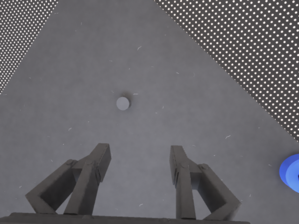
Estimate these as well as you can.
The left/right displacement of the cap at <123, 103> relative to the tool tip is 6.3 centimetres to the left.
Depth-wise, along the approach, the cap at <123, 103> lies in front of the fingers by 21.2 centimetres.
